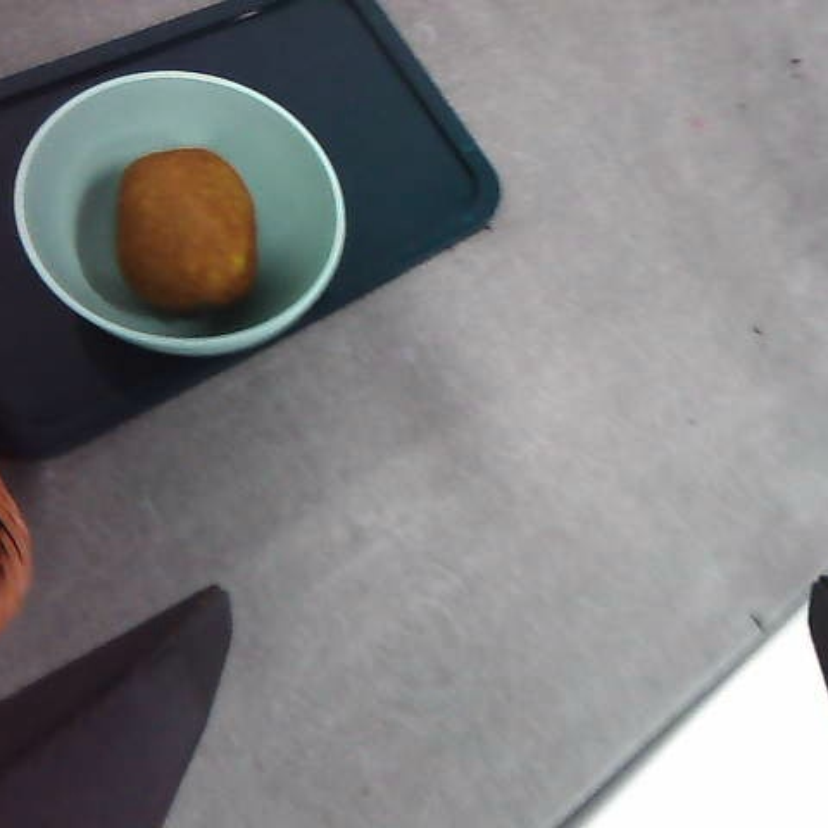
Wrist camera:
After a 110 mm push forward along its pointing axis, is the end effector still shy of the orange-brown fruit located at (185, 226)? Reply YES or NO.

YES

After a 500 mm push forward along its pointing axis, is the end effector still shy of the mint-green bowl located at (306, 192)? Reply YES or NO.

NO

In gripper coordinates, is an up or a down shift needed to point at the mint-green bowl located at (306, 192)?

up

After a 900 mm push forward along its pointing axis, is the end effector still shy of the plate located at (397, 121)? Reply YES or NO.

NO

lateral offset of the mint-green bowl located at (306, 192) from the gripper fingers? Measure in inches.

3.9 in left

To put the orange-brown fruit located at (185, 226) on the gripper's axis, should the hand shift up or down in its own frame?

up

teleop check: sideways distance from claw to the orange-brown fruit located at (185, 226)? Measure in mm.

140 mm left

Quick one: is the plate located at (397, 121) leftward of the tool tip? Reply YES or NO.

YES

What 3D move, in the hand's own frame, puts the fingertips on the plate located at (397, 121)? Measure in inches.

2.7 in left, then 2.8 in up, then 13.6 in forward

